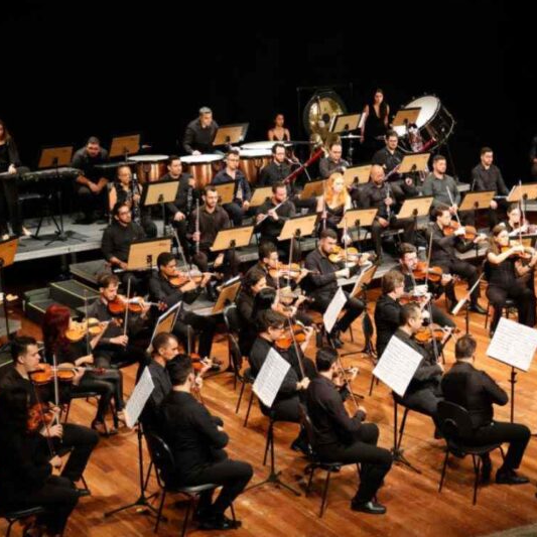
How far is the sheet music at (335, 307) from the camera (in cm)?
812.5
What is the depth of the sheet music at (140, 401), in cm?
613.3
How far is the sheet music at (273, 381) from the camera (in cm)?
645.3
